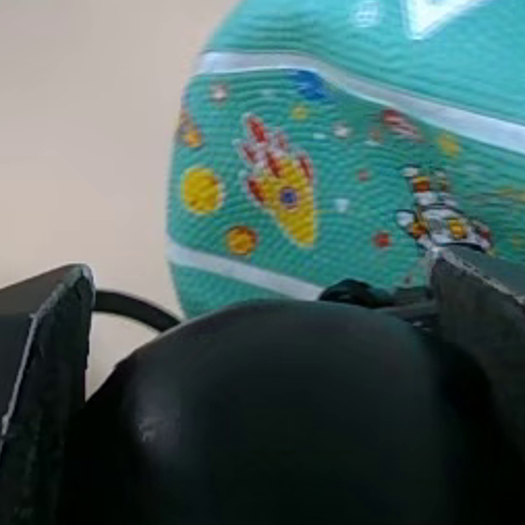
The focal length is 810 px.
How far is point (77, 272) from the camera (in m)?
0.095
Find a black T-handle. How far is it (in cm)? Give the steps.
Location: (274, 515)
Endpoints: (61, 520), (517, 520)
Span in pixels = 517 - 61 = 456 px
Physical span ≈ 4.2 cm
Distance = focal length × physical span / span in pixels = 810 × 4.2 / 456 = 7.5 cm
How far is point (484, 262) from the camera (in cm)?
8.9
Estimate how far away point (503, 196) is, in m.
0.169
